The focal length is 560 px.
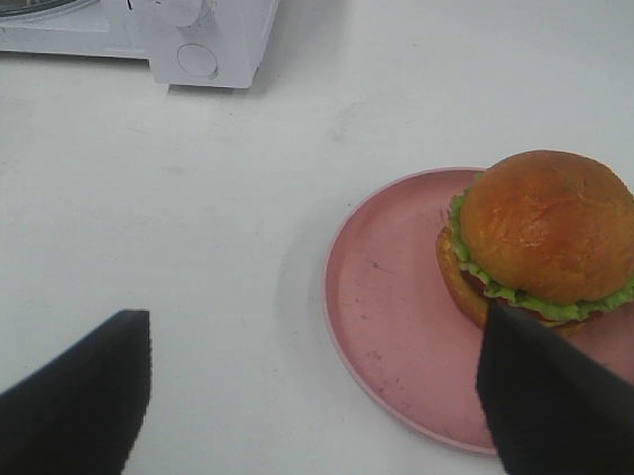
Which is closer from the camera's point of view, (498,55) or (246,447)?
(246,447)

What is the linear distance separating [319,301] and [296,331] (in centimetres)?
2.8

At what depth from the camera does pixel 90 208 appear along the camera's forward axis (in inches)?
18.06

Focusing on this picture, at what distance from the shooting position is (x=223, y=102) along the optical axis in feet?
1.748

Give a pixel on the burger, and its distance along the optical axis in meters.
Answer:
(547, 241), 0.318 meters

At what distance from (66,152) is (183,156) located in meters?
0.105

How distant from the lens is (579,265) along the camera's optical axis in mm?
316

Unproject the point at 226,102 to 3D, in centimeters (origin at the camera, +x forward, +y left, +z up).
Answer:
(53.3, 8.7, 12.9)

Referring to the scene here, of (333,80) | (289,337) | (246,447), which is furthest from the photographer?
(333,80)

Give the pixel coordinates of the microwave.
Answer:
[215, 10]

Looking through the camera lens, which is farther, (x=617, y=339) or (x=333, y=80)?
(x=333, y=80)

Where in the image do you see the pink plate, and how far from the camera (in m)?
(394,304), 0.393 m

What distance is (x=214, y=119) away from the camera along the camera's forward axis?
518mm

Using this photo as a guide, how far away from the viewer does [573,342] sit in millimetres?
375

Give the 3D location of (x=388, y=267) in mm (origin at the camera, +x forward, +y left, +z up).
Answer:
(410, -52, -22)

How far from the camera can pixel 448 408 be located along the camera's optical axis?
0.351 meters

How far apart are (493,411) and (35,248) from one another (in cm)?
40.8

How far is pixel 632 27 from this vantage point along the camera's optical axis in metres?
0.587

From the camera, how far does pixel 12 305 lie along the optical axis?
408mm

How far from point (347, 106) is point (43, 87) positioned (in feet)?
0.985
